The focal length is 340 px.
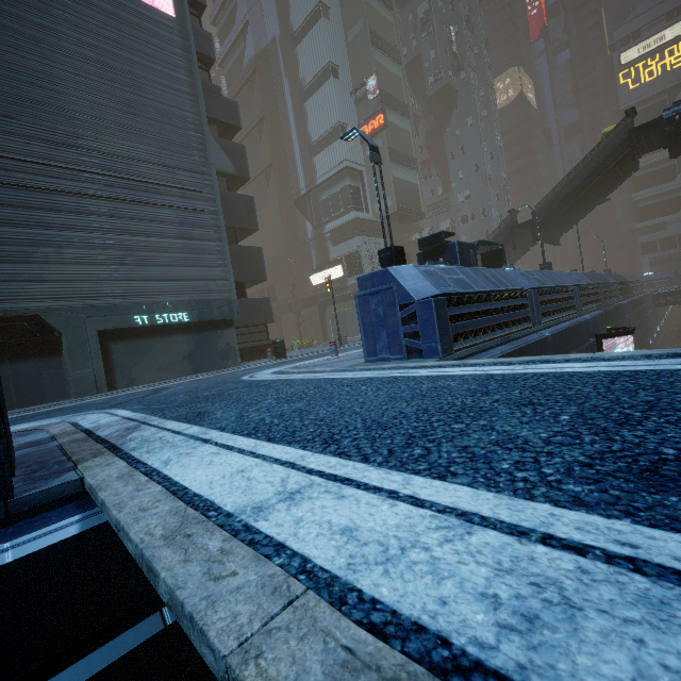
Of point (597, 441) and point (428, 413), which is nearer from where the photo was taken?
point (597, 441)

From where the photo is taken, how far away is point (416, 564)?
3.69 feet

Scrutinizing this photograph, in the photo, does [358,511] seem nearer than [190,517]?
Yes

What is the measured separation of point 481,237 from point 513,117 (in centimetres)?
3764

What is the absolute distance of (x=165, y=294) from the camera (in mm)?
13312

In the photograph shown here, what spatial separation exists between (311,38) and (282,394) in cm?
4417

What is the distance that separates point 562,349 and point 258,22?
171 feet

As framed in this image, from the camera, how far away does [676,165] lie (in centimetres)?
6294

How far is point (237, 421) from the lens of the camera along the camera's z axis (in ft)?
12.3

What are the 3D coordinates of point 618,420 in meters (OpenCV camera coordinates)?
(1.67, 0.48, 2.04)

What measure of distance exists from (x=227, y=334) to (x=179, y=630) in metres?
13.3

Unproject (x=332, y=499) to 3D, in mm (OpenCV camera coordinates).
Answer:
(-38, 767, 1643)

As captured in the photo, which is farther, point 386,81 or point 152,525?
point 386,81

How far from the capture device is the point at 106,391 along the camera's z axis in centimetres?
1170

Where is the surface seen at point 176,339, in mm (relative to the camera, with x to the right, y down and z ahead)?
(-6593, -21, 13656)

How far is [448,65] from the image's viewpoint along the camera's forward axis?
43.8 m

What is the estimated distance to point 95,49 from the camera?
40.9 feet

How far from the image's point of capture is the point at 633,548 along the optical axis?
1.03 m

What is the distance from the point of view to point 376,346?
768 centimetres

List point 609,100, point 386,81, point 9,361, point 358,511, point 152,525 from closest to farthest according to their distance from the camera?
1. point 358,511
2. point 152,525
3. point 9,361
4. point 386,81
5. point 609,100

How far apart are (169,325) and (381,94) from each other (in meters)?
34.3

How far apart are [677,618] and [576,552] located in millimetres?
262

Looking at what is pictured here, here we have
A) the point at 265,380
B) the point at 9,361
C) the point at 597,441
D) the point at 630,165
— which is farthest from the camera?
the point at 630,165
